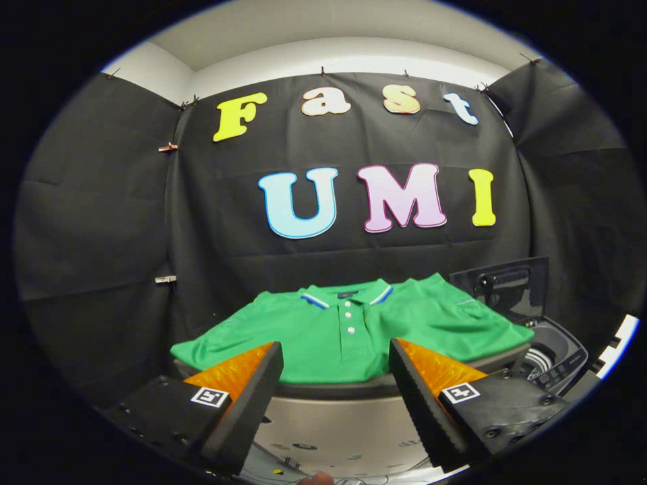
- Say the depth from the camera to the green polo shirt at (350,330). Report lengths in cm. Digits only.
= 24.1
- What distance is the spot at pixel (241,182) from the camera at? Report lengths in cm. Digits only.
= 87.5
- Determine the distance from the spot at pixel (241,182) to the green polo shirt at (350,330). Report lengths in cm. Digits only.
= 85.0
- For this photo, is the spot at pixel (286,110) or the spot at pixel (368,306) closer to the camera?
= spot at pixel (368,306)
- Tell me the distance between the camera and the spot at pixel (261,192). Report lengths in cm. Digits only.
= 87.3
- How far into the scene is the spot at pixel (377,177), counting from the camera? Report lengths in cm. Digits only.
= 85.8
